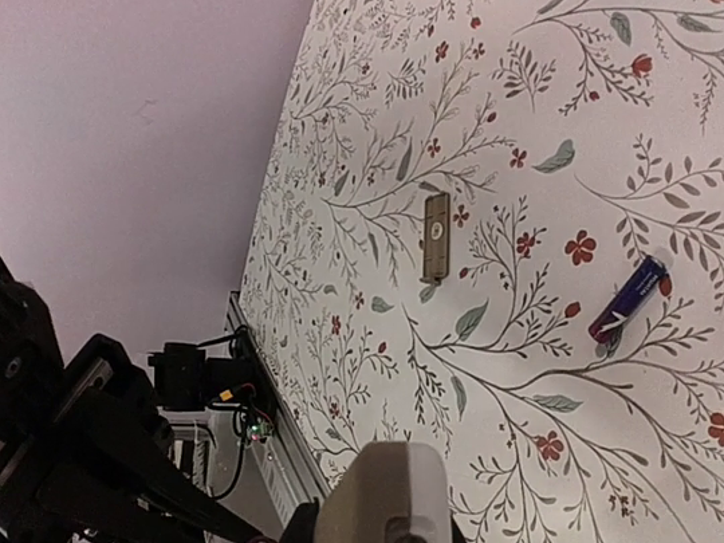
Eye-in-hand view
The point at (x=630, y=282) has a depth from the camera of 16.4cm.
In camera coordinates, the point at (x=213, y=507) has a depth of 14.3cm.
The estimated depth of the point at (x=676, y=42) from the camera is 15.4cm.
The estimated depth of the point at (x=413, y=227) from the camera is 32.5cm.
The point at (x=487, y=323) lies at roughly 24.8cm from the camera.
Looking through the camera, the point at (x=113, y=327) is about 72.1cm away.
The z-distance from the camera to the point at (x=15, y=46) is 49.2cm.
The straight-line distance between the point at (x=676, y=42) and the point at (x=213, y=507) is 27.0cm.
